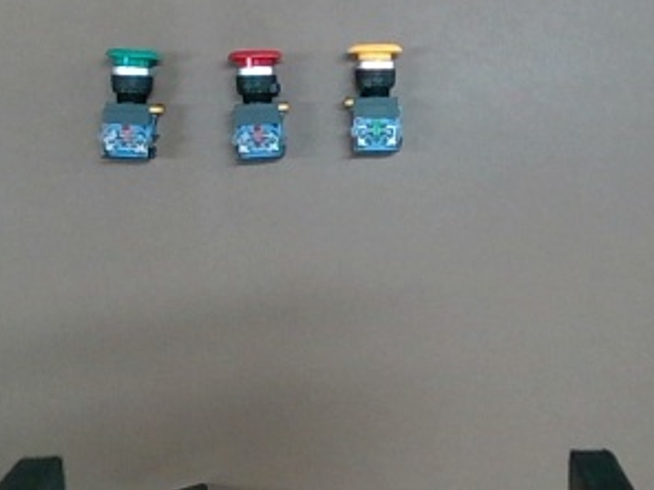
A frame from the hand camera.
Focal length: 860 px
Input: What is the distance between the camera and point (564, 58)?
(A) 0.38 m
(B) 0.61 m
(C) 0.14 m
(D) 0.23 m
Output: (B)
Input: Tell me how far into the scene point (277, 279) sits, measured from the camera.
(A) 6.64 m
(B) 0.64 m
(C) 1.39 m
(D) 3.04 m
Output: (B)
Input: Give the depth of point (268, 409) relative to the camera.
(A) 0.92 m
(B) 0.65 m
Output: (B)
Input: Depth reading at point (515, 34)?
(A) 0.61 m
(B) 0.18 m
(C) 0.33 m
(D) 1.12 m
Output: (A)
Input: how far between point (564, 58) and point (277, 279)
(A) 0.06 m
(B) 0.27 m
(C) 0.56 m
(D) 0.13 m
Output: (B)
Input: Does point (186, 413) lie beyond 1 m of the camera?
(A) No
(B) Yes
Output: (A)
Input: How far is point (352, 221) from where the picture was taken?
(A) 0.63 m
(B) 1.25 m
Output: (A)
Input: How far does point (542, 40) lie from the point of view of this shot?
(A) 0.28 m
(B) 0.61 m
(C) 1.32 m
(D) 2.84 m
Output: (B)
